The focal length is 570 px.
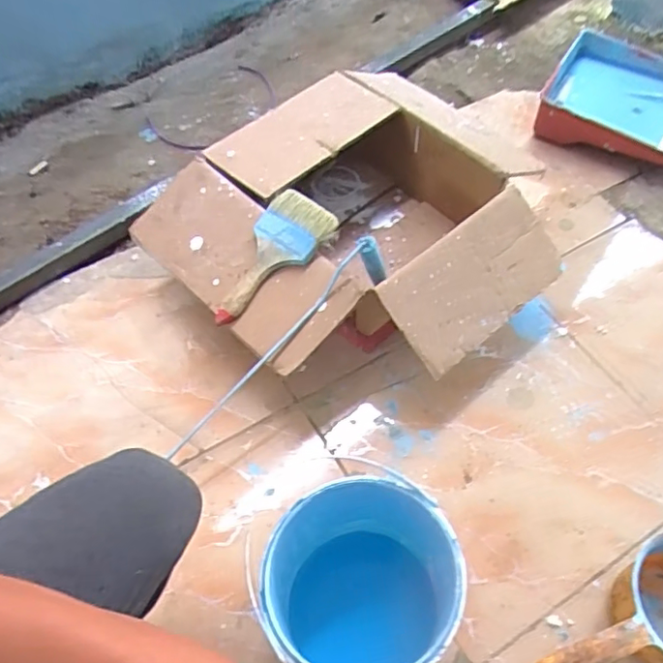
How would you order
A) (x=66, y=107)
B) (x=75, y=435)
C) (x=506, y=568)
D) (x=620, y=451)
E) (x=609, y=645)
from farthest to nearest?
1. (x=66, y=107)
2. (x=75, y=435)
3. (x=620, y=451)
4. (x=506, y=568)
5. (x=609, y=645)

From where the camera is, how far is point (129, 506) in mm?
475

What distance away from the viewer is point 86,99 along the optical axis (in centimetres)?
118.2

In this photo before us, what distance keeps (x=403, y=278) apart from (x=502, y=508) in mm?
319

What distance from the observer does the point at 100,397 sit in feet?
2.740

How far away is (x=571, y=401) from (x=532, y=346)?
101 millimetres

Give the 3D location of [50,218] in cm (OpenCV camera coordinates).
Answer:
(-48.0, -19.2, 103.1)

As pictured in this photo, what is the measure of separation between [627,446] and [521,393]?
6.10 inches

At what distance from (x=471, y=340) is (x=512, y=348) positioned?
12.3cm

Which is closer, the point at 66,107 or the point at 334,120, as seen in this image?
the point at 334,120

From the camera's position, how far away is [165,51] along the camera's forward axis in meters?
1.131

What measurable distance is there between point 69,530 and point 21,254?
631 mm

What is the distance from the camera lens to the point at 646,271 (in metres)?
0.896

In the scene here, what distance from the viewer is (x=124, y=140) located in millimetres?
1128

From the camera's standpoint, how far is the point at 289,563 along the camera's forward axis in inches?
23.17

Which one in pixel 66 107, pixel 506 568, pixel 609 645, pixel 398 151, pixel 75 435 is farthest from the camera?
pixel 66 107

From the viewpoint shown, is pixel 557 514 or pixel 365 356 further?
pixel 365 356

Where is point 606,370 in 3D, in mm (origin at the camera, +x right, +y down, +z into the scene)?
(396, 56, 796)

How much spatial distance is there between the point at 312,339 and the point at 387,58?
26.40 inches

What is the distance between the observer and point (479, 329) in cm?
74.3

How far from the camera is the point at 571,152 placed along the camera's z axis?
1.062 m

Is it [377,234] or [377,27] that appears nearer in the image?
[377,234]

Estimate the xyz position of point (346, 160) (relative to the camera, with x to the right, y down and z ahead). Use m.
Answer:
(0.027, -0.282, 0.966)
